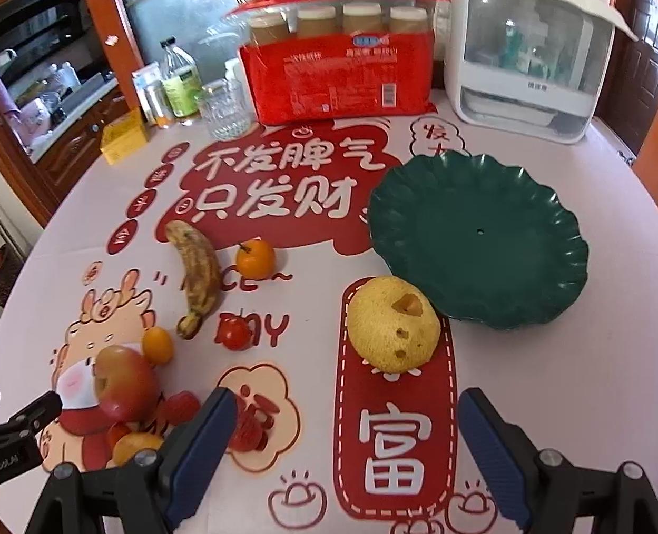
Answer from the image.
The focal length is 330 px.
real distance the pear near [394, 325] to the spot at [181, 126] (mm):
623
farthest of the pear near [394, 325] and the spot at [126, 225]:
spot at [126, 225]
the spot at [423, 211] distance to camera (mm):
331
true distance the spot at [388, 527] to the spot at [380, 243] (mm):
237
